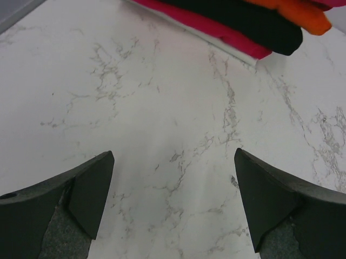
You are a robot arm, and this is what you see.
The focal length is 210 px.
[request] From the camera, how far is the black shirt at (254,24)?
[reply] Somewhere near 25.2 centimetres.
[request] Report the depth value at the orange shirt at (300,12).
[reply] 22.7 centimetres.
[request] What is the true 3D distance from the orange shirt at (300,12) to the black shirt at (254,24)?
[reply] About 4.8 centimetres apart.
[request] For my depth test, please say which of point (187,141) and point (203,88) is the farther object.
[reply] My answer is point (203,88).
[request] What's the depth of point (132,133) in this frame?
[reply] 21.5 centimetres or so.
